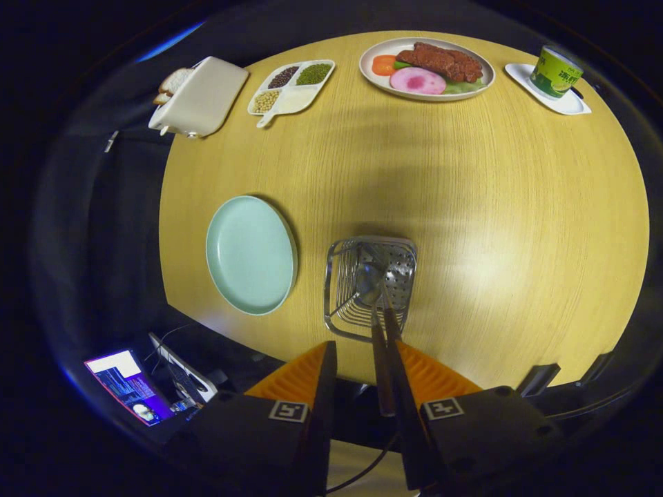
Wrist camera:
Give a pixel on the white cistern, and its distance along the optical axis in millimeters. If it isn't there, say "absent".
absent

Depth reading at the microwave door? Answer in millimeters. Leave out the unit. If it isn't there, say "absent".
absent

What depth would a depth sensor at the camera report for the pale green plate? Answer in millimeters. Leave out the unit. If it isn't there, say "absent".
358

